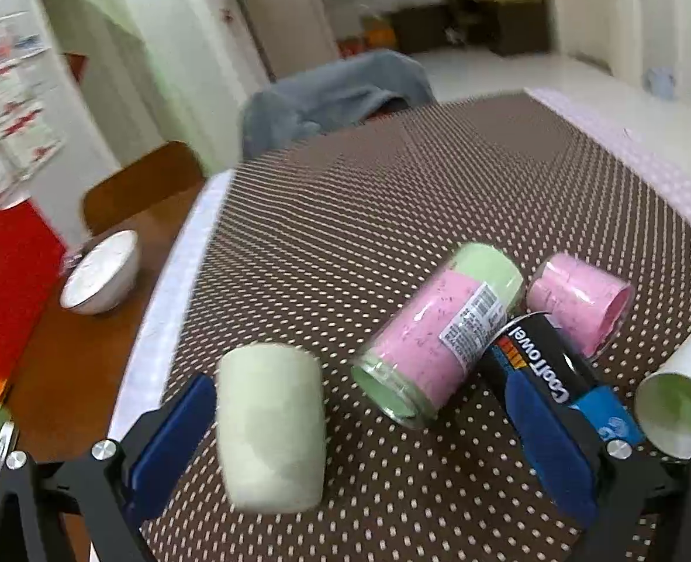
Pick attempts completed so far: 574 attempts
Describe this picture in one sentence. A gripper reaches over a table with a brown, white-dotted cloth, where several pink, pale green and black cylindrical items are lying or standing.
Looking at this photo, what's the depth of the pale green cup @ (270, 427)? 20.8 cm
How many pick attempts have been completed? 574 attempts
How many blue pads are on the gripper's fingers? There are two blue pads.
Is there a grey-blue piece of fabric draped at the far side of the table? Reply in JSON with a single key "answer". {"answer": "yes"}
